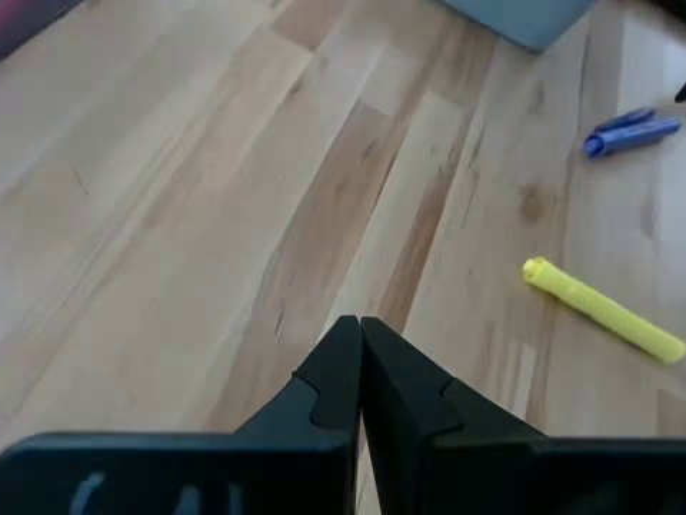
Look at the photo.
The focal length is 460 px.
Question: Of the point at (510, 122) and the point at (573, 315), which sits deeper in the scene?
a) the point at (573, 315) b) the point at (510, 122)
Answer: b

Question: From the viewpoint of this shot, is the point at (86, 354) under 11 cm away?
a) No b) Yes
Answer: a

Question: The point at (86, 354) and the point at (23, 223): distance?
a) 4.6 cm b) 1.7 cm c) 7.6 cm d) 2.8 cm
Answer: c

